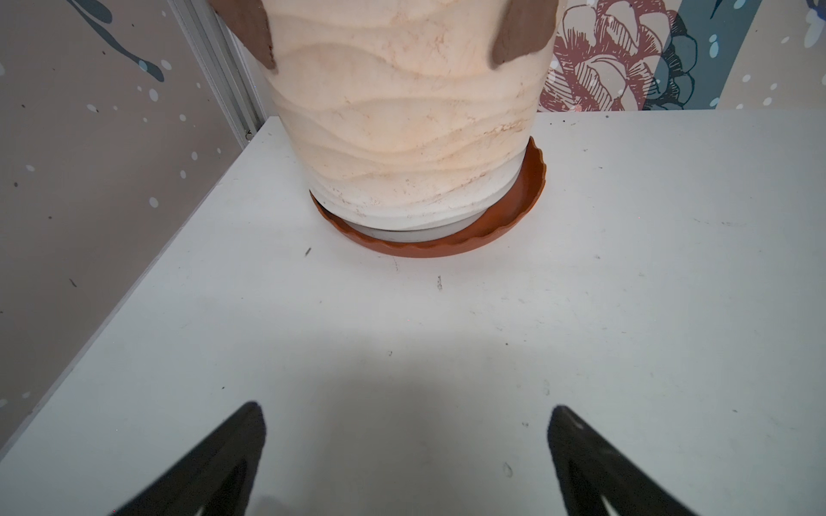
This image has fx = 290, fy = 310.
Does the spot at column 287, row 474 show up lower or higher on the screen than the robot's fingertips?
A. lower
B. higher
A. lower
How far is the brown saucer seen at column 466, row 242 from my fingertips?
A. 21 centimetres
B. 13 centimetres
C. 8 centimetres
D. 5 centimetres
B. 13 centimetres
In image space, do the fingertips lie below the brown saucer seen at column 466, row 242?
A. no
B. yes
B. yes
